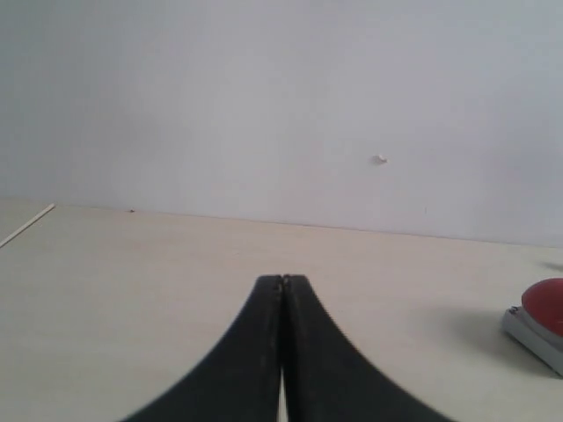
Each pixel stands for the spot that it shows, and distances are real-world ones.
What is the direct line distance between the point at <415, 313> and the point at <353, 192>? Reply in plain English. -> Going straight from the point at <415, 313> to the point at <353, 192> covers 0.238 metres.
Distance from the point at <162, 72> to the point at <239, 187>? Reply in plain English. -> Taking depth into account, the point at <239, 187> and the point at <162, 72> are 0.210 metres apart.
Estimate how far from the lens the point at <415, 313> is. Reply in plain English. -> The camera's distance to the point at <415, 313> comes out to 0.513 metres.
